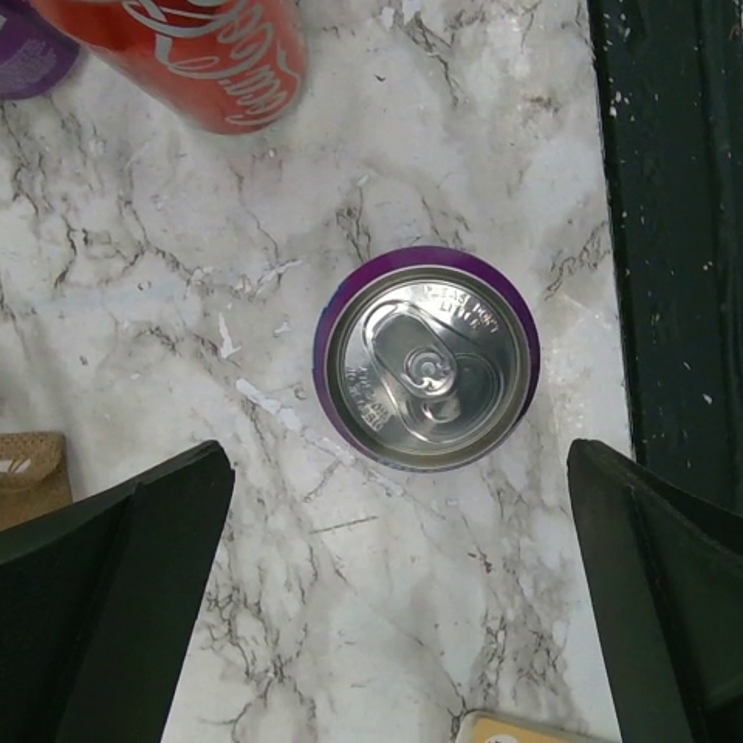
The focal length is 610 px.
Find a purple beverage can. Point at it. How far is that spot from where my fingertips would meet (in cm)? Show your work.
Where the fingertips would meet: at (398, 455), depth ≈ 14.9 cm
Purple beverage can: at (427, 341), depth ≈ 15.7 cm
Ahead = object depth - fingertip depth = 15.7 - 14.9 = 0.8 cm
Right of the fingertips ≈ 0.7 cm
Down from the fingertips ≈ -2.8 cm
Distance = √(ahead² + right² + down²) = √(0.8² + 0.7² + (-2.8)²) = 3.0 cm
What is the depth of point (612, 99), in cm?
25.9
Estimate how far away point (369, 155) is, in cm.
26.0
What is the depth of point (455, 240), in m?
0.27
